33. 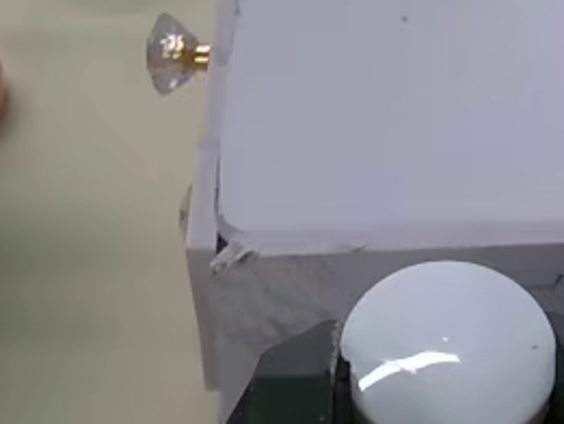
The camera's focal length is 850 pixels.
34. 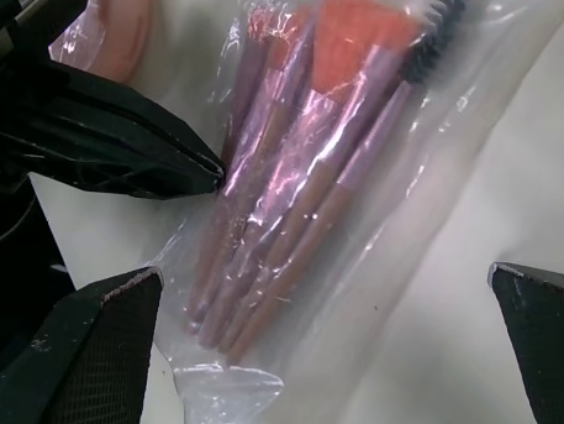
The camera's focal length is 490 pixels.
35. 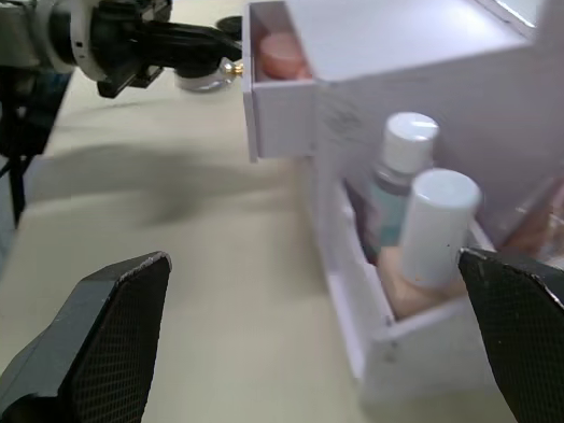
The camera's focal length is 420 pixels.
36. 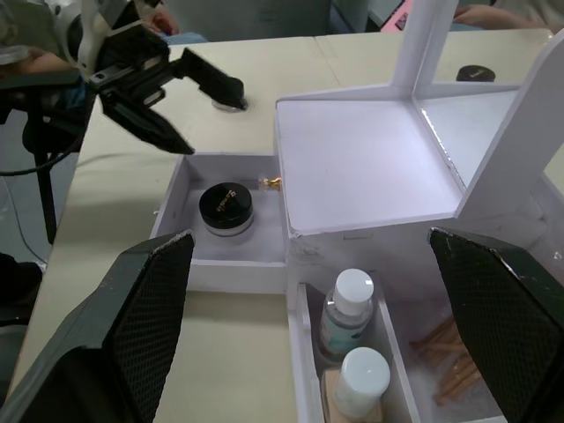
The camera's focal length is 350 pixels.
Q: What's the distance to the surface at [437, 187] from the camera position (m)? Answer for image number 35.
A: 0.158 m
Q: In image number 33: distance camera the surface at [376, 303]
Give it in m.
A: 0.088 m
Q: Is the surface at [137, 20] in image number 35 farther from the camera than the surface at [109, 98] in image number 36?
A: yes
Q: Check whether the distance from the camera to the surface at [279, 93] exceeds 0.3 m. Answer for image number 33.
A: no
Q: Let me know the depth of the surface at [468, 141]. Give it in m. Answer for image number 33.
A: 0.146 m
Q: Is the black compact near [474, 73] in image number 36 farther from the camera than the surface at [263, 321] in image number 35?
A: yes
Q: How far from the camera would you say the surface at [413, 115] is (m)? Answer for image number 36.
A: 0.315 m
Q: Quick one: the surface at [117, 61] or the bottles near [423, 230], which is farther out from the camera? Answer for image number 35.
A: the surface at [117, 61]
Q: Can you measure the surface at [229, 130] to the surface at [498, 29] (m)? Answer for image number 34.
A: 0.081 m
